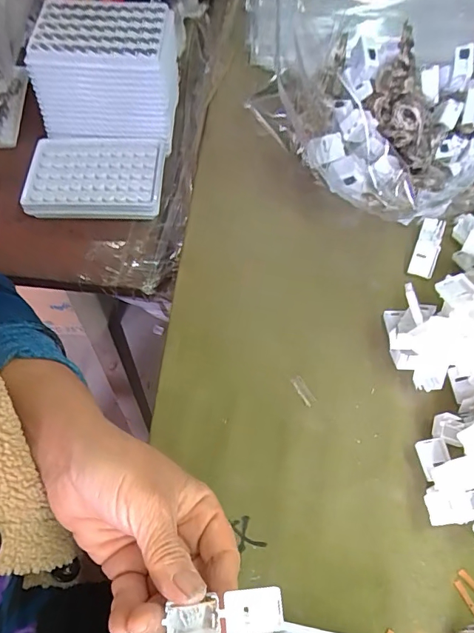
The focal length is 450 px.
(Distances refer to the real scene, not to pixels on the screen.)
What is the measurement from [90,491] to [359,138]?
0.335m

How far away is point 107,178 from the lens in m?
0.478

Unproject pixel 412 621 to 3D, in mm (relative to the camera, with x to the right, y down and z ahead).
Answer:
(107, 185, 240)

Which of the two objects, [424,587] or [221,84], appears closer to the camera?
[424,587]

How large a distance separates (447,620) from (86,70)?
537 millimetres

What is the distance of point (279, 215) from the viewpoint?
1.374 ft

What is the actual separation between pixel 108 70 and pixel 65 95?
0.049m

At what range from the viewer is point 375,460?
11.66 inches

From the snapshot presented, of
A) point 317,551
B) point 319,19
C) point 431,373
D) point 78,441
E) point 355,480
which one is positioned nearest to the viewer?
point 78,441

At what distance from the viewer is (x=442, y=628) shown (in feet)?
0.784

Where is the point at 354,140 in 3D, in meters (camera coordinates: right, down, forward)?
(0.092, -0.130, 0.401)

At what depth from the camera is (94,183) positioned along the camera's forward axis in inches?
18.63

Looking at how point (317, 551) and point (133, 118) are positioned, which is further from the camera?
point (133, 118)

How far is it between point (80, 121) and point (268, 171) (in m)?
0.199

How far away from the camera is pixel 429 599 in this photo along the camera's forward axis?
24.8cm

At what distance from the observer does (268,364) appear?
0.336 meters

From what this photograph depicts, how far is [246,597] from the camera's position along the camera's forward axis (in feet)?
0.622

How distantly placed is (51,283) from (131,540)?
28.0 centimetres

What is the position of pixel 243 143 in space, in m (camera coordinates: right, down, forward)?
(0.005, -0.150, 0.470)

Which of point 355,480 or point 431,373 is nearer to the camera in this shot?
point 355,480

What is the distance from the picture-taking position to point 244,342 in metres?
0.349

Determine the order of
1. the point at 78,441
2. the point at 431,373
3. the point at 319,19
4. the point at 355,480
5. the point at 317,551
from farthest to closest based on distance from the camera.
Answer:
the point at 319,19 → the point at 431,373 → the point at 355,480 → the point at 317,551 → the point at 78,441

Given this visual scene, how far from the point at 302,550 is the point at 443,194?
0.299m
